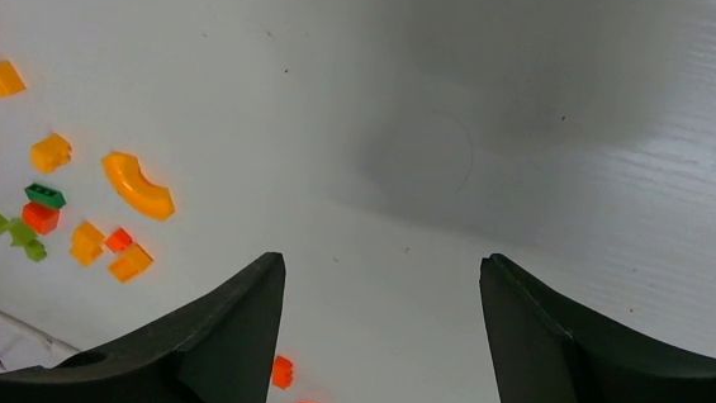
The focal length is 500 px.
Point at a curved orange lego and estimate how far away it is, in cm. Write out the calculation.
Location: (151, 199)
Endpoints: (107, 156), (168, 216)
Apparent size = √((168 - 107)² + (216 - 156)²) = 86 px
Physical size ≈ 4.3 cm
Distance = focal length × physical size / apparent size = 500 × 4.3 / 86 = 25.0 cm
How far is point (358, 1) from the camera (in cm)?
16.2
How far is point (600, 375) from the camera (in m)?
0.068
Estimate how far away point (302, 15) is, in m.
0.174
